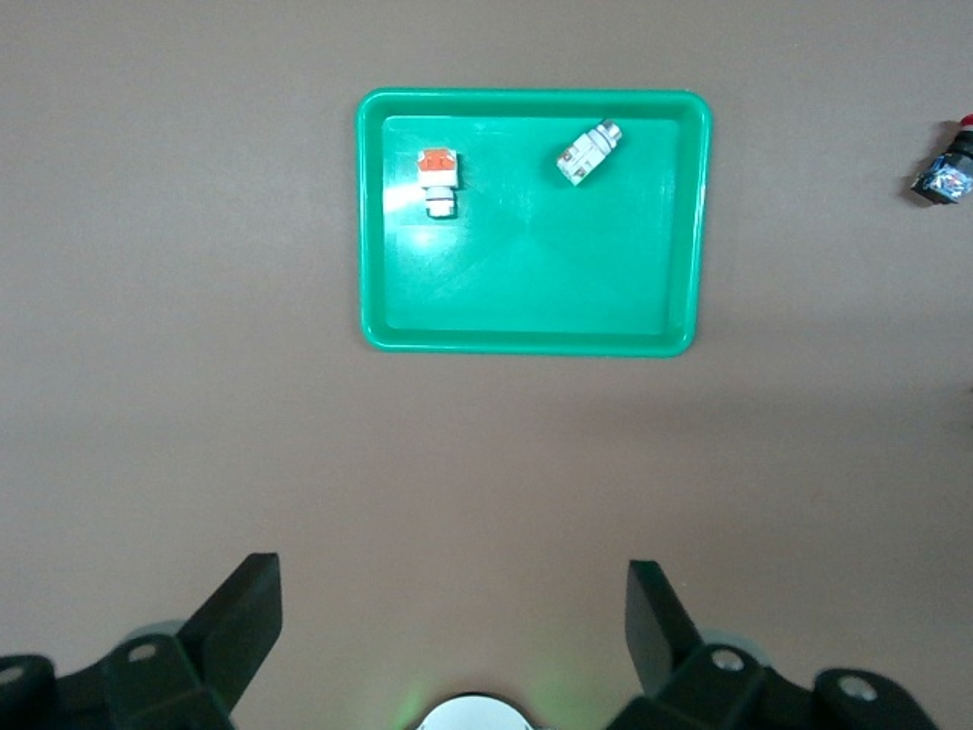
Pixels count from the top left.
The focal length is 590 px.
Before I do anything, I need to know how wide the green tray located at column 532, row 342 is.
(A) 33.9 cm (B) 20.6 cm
A
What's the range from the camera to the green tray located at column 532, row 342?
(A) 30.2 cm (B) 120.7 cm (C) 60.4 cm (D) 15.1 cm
C
